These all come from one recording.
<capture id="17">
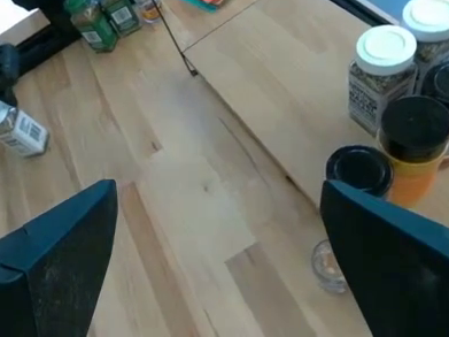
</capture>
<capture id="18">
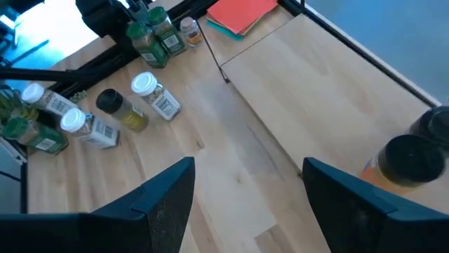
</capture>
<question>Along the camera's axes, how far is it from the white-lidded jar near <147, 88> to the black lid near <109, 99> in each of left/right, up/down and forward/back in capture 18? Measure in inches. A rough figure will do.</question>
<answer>left 3, down 1, forward 0</answer>
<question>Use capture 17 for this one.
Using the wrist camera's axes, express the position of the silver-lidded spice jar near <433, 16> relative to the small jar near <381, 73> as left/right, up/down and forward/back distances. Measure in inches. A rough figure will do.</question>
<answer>right 2, up 2, forward 0</answer>
